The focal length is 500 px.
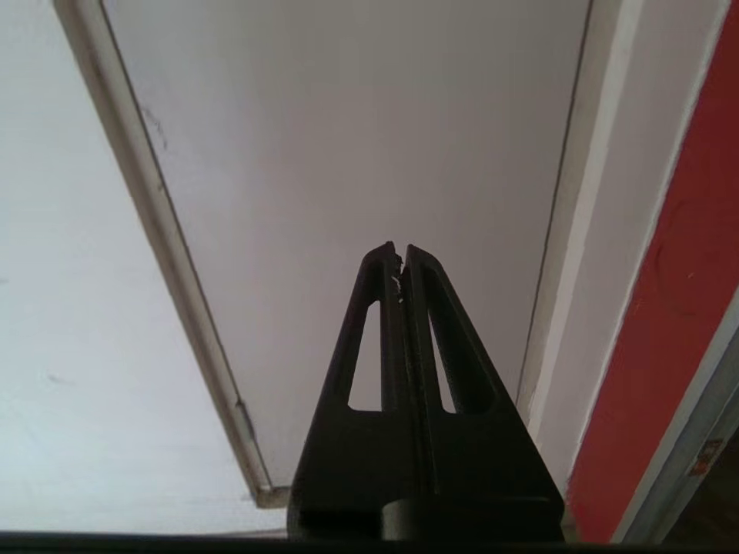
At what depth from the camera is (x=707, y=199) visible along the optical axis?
570 mm

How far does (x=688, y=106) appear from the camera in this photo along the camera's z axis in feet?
1.90

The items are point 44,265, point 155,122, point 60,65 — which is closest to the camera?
point 60,65

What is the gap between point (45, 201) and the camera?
1.969 feet

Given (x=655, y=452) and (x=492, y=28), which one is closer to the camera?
(x=492, y=28)

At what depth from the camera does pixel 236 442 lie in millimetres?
951

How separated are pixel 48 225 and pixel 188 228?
169 millimetres

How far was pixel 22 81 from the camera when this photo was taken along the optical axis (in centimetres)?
51.5

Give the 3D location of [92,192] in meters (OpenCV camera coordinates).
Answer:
(-0.337, -0.103, 0.598)

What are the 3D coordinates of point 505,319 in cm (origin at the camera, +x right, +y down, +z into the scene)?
(21.8, 6.9, 81.6)

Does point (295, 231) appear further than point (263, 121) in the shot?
Yes

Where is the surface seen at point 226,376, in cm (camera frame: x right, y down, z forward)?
(-24.8, 17.2, 85.9)

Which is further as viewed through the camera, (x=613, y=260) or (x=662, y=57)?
(x=613, y=260)

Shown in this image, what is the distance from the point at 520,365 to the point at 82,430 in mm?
791

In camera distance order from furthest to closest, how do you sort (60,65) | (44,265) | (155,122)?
(44,265)
(155,122)
(60,65)

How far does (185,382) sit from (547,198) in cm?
62.7

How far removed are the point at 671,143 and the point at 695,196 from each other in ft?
0.23

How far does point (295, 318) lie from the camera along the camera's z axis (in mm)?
784

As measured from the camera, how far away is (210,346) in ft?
2.66

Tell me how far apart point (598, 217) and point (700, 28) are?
22.9 cm

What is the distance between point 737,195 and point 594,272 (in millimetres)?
219

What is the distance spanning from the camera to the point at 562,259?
2.445 feet

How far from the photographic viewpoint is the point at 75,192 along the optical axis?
596 millimetres
